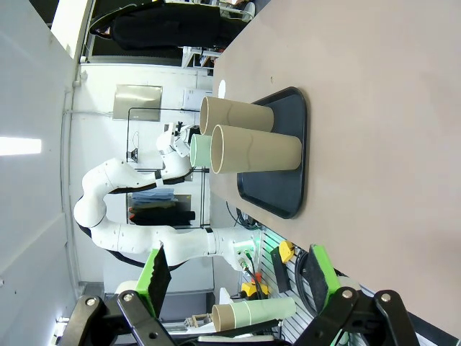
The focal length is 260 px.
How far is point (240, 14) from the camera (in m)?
2.648
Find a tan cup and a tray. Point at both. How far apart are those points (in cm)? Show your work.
Tan cup: at (217, 111), depth ≈ 55.2 cm
Tray: at (276, 191), depth ≈ 57.6 cm
Offset in the image plane ≈ 21.6 cm
Depth offset = 57.6 − 55.2 = 2.4 cm
Total distance = √(offset in the image plane² + depth offset²) = √(21.6² + 2.4²) = 21.7 cm
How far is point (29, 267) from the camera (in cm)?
228.9
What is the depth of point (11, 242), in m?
1.973
